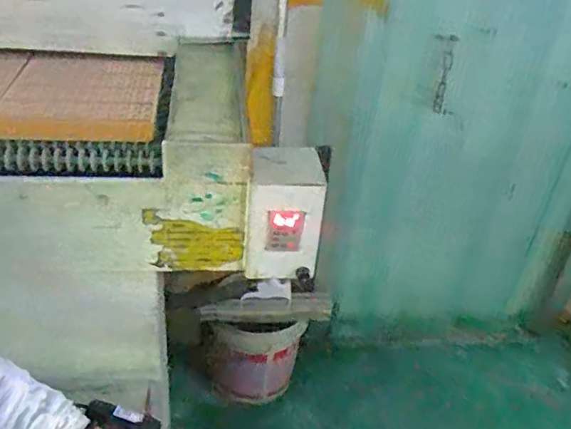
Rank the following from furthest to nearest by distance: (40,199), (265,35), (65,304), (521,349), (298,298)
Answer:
(521,349), (298,298), (265,35), (65,304), (40,199)

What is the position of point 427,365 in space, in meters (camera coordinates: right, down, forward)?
(0.483, 0.514, 1.862)

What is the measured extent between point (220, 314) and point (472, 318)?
2.776ft

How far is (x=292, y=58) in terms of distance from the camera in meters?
1.60

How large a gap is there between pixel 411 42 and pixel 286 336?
87.4 cm

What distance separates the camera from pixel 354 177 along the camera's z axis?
1922 mm

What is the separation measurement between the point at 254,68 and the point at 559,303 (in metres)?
1.19

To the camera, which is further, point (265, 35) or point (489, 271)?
point (489, 271)

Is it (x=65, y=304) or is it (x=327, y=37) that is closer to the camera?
(x=65, y=304)

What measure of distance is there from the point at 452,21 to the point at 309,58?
40.8 cm

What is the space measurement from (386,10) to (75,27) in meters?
0.80

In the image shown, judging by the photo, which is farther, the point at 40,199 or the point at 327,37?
the point at 327,37

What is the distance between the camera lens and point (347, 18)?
1503 mm

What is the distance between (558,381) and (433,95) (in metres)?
0.97

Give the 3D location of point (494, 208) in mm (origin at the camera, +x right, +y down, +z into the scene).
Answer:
(645, -19, 1691)

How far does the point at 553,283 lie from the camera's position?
5.643 ft

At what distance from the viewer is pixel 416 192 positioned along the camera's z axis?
178.6 centimetres

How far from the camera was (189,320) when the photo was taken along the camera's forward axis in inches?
62.51

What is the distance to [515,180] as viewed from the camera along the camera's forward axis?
160.3cm

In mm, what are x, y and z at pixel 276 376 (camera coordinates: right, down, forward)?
(-26, 474, 1605)

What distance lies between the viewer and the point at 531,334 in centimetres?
173.3

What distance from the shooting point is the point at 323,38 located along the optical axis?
5.123ft

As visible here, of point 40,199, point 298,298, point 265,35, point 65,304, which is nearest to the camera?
point 40,199
